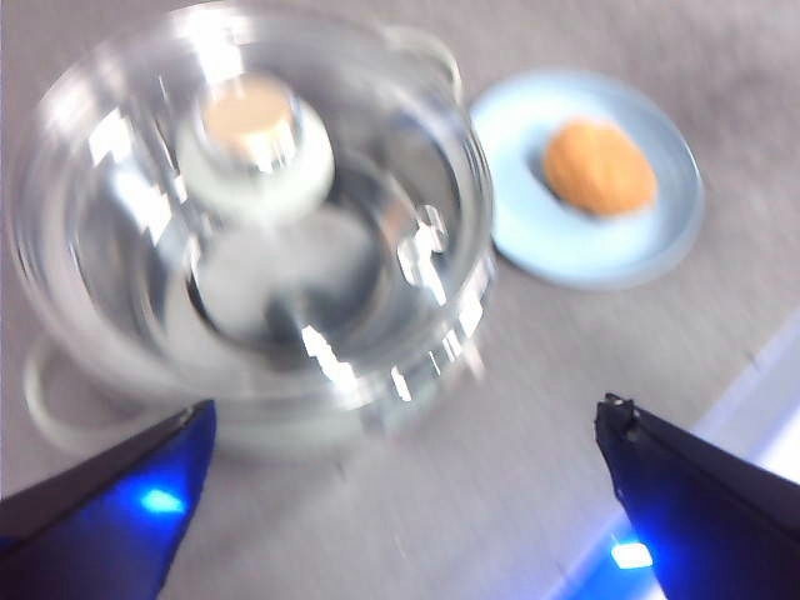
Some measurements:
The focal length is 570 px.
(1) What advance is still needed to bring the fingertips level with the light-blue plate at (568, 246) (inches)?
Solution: 12.8 in
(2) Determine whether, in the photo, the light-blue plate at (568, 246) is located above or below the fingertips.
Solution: Above
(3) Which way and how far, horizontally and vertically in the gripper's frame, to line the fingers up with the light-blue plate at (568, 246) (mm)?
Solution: 127 mm to the right and 47 mm down
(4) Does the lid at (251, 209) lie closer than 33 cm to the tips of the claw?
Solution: Yep
